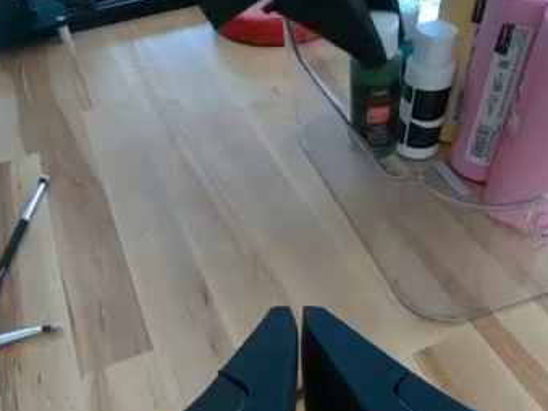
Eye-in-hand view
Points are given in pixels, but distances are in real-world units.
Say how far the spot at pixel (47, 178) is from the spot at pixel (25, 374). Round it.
Approximately 18 centimeters
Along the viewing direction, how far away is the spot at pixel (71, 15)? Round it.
Approximately 60 centimeters
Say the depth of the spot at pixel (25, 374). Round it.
Approximately 29 centimeters
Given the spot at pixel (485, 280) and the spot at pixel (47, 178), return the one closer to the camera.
The spot at pixel (485, 280)
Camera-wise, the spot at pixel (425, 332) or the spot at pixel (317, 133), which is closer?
The spot at pixel (425, 332)
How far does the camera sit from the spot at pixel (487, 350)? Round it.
Approximately 30 centimeters
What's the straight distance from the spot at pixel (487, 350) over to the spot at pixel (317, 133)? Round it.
Approximately 23 centimeters
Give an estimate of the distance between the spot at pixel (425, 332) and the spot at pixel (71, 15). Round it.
Approximately 53 centimeters
